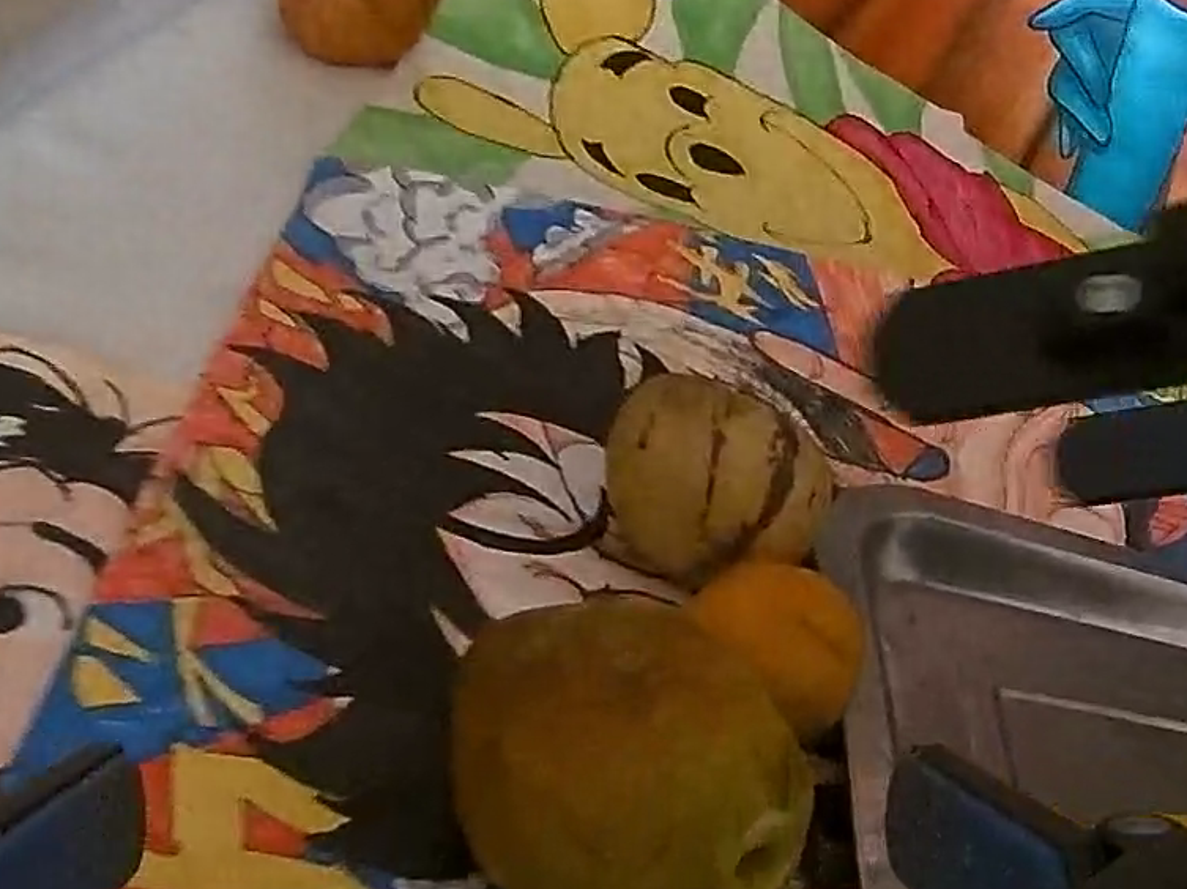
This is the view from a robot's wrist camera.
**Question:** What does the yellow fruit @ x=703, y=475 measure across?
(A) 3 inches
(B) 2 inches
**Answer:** (B)

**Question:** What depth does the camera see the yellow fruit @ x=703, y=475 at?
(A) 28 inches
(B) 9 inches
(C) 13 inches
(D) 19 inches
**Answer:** (B)

